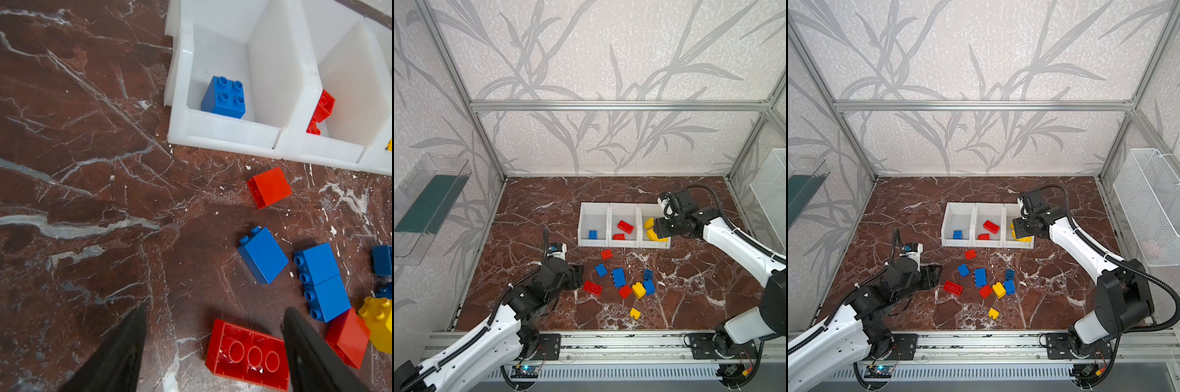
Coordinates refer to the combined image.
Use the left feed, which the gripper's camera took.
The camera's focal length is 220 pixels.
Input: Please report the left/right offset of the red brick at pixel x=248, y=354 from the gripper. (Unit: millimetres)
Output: Right: 28 mm.
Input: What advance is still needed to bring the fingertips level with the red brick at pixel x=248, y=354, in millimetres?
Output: ~40 mm.
